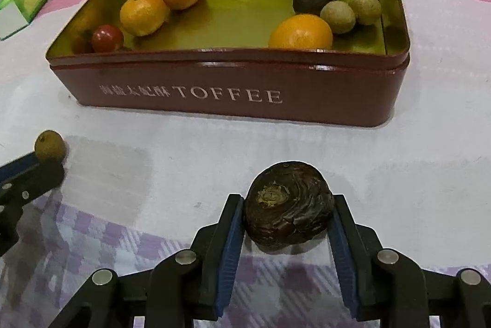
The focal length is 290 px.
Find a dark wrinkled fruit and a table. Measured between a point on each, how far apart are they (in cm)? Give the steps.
Dark wrinkled fruit: at (288, 210), depth: about 10.4 cm
Table: at (473, 149), depth: about 14.0 cm
Difference across the image: about 11.0 cm
Depth difference = 14.0 - 10.4 = 3.6 cm
Distance = sqrt(difference across the image^2 + depth difference^2) = sqrt(11.0^2 + 3.6^2) = 11.6 cm
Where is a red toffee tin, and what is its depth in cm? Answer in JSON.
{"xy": [242, 103], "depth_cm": 15.1}
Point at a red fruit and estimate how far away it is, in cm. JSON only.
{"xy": [107, 37], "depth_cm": 19.1}
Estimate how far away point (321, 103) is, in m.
0.143
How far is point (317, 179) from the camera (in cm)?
11.1
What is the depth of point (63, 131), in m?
0.172
